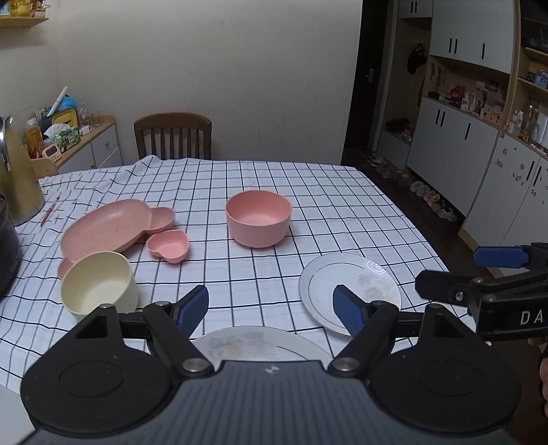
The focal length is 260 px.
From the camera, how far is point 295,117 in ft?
4.249

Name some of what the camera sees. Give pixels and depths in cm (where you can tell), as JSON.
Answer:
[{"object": "pink bowl", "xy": [259, 222]}, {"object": "pink bear-shaped plate", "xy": [110, 229], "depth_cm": 43.7}, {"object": "cream bowl", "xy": [99, 284], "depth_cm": 32.2}, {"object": "large white floral plate", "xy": [260, 342], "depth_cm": 26.9}, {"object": "small pink heart dish", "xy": [168, 246], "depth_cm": 41.6}]

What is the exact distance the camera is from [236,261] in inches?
15.97

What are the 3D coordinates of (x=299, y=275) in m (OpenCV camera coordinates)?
(0.043, 0.073, 0.391)

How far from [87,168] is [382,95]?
313.9 centimetres

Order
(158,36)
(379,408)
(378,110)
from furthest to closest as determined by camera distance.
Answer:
1. (378,110)
2. (158,36)
3. (379,408)

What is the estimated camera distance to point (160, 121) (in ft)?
3.739

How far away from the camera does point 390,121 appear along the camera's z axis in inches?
108.79

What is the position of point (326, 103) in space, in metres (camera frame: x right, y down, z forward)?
(0.305, -0.683, 1.265)

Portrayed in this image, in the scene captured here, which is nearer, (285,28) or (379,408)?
(379,408)

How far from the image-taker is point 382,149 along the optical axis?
2.906m

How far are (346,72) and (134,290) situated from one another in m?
1.397

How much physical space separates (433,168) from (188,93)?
220.1 centimetres

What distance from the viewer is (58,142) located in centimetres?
68.9

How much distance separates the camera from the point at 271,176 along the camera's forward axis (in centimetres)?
65.8

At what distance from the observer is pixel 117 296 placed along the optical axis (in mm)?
325

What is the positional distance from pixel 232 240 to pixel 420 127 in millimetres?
2556

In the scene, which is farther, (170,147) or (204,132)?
(170,147)
